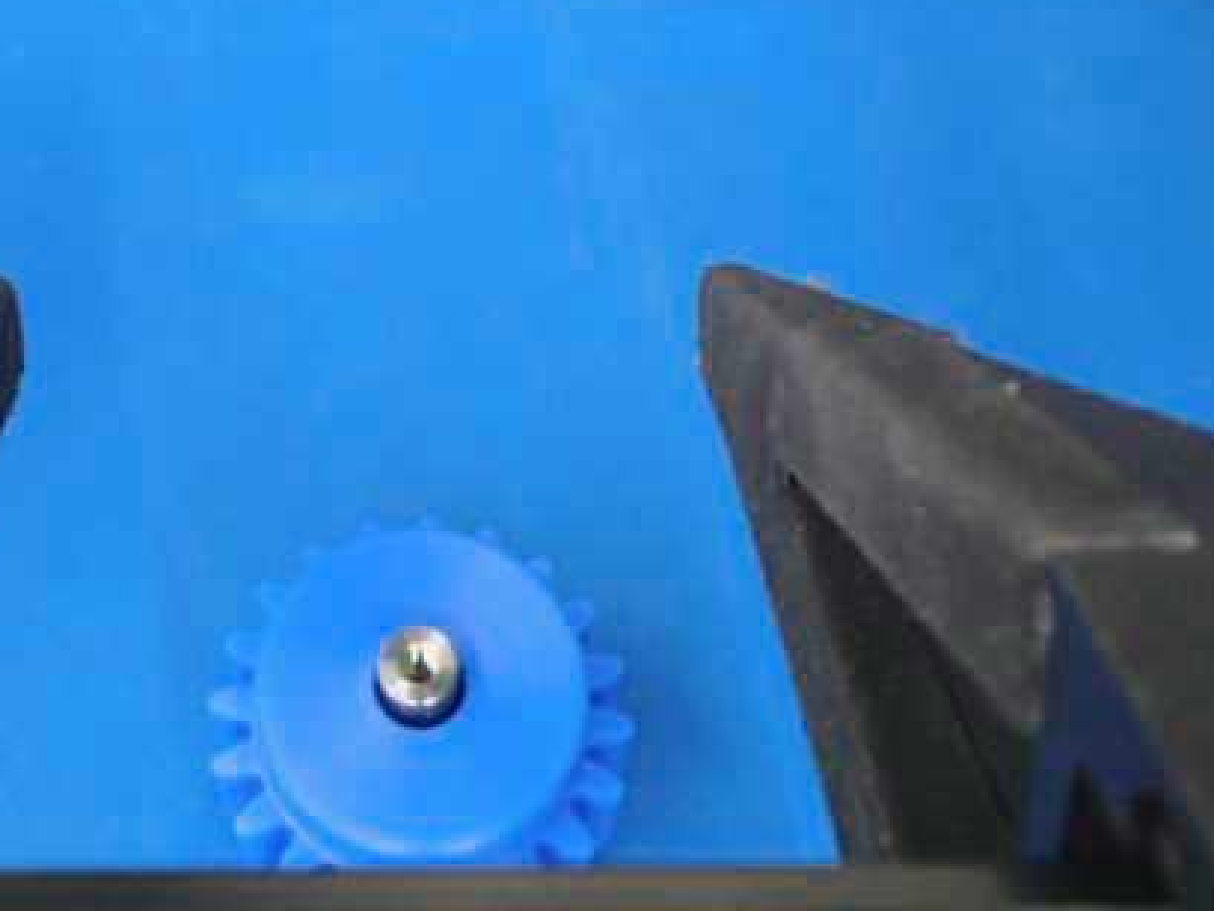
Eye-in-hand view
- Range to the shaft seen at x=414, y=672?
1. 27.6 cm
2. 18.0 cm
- 1. 27.6 cm
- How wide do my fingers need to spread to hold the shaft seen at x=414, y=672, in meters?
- 0.012 m
